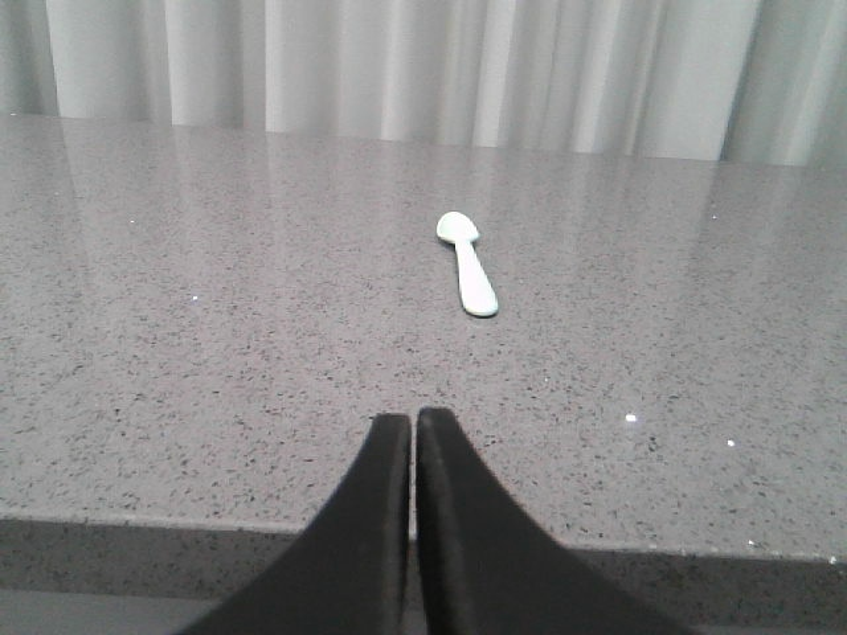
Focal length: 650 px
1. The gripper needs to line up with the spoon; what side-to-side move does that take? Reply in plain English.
Around 1.8 inches right.
